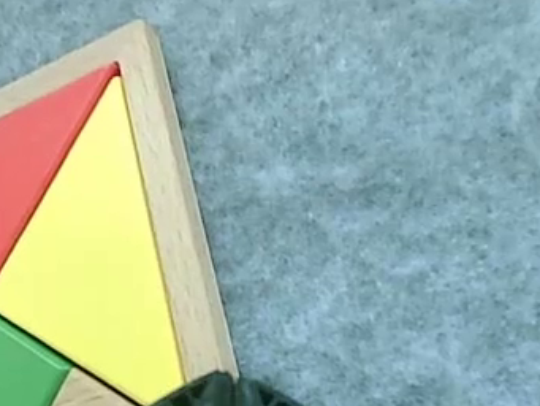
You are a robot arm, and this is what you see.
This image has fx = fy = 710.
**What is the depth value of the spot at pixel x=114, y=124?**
18.3 cm

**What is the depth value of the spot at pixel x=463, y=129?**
16.0 cm

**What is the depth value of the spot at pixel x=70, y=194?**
18.0 cm

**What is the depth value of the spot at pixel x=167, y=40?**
19.9 cm

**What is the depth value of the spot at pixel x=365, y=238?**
15.9 cm

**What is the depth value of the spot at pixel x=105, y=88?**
18.8 cm

